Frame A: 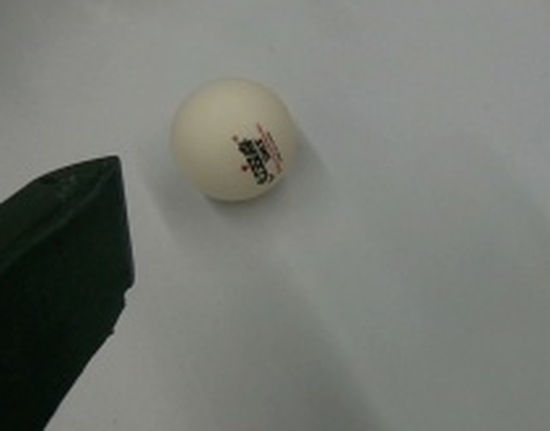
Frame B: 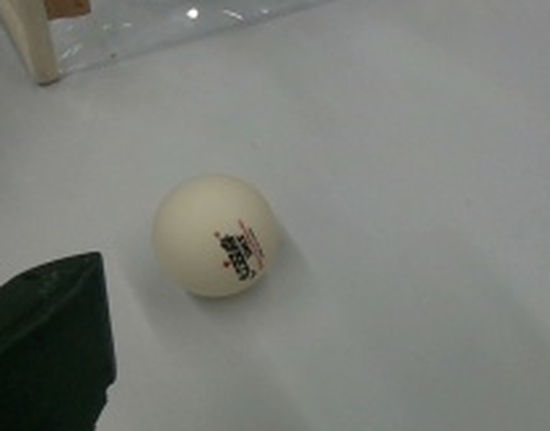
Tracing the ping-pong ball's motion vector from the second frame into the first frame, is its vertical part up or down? up
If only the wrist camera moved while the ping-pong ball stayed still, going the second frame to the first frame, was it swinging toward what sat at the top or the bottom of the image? the bottom
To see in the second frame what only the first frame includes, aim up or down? down
